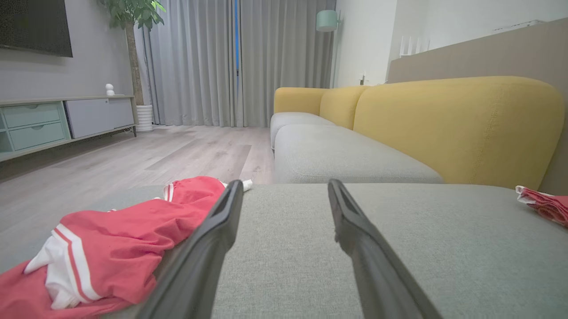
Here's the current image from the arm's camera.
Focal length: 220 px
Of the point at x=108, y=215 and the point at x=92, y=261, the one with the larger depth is the point at x=108, y=215.
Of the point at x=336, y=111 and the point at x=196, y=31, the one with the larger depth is the point at x=196, y=31.
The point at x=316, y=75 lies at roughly 3.62 m from the camera.
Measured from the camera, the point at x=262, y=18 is 3.32 m away.
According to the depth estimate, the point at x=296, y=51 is 3.49 m from the camera.
